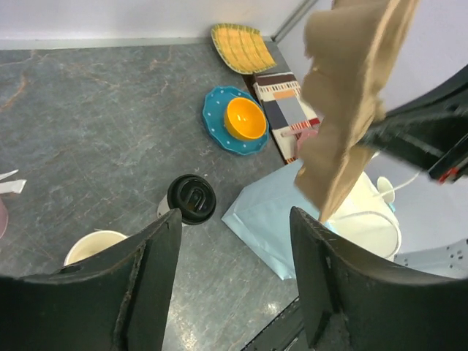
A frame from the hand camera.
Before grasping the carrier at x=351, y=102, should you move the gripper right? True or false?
True.
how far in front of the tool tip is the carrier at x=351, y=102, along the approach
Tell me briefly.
It's 2.3 inches.
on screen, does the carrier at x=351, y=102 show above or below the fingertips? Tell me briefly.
In the photo, the carrier at x=351, y=102 is above the fingertips.
